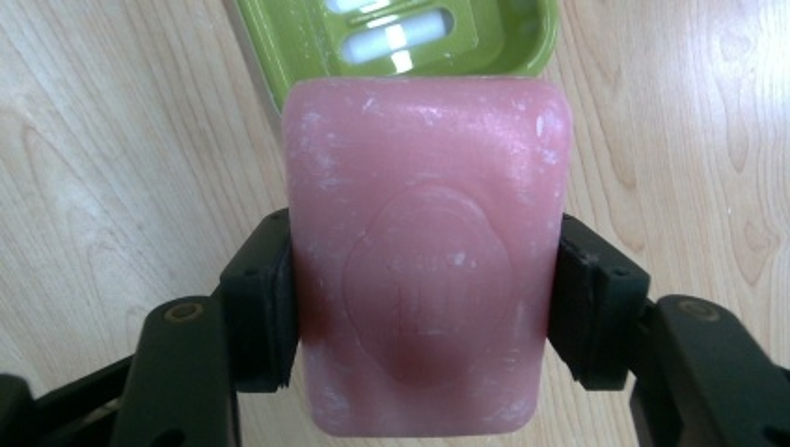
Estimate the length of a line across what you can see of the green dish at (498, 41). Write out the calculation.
Physical span: about 9.0 cm
Edges: (258, 54), (550, 54)
Apparent span = 550 - 258 = 292 px
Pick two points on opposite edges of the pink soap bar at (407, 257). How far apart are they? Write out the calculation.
Physical span: about 4.5 cm
Edges: (295, 257), (554, 257)
Apparent span = 554 - 295 = 259 px
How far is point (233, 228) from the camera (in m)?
0.162
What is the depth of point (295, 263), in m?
0.073
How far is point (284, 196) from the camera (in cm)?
16.2
